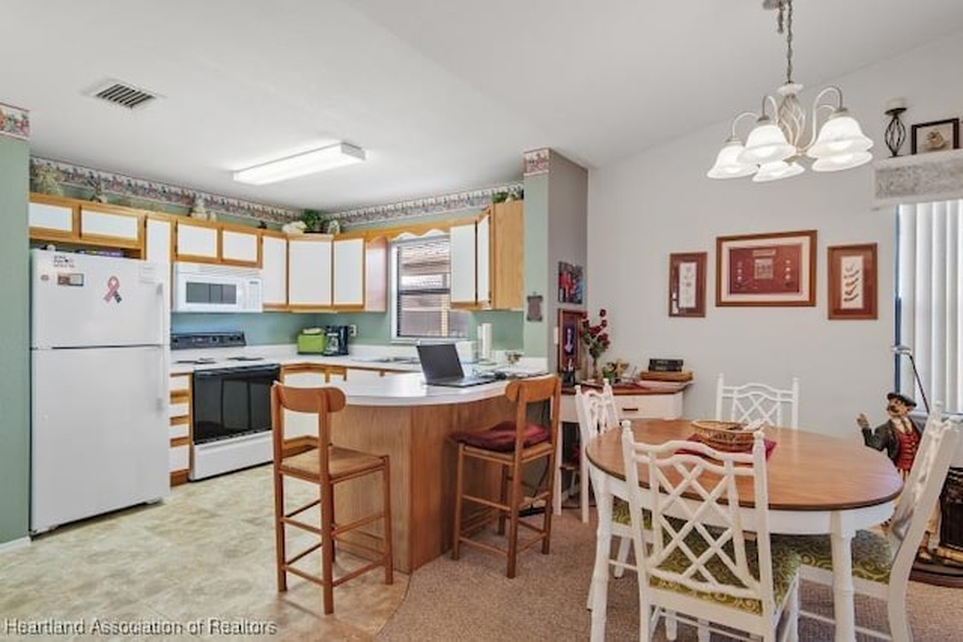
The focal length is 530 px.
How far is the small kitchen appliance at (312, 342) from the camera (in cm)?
559.8
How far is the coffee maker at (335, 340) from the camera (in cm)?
567.2
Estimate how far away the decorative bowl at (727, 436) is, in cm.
211.7
